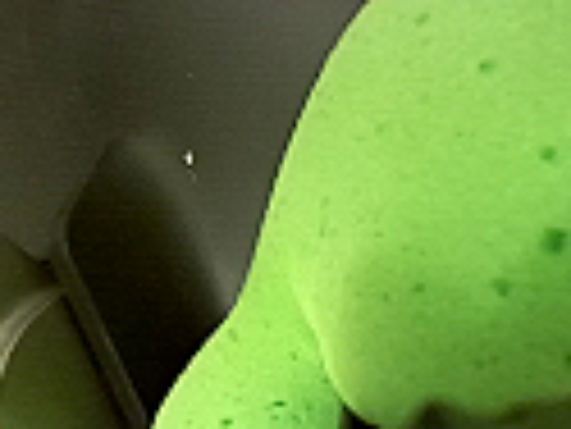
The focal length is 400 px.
distance from camera to the point at (226, 120)	7.4 in
the point at (139, 198) z-depth	7.4 in
camera depth of the point at (244, 116)	7.3 in
measured depth of the point at (180, 303)	7.2 in
Euclidean the point at (111, 175)–the point at (25, 390)	3.6 in
the point at (25, 390) depth (from camera)	5.6 in
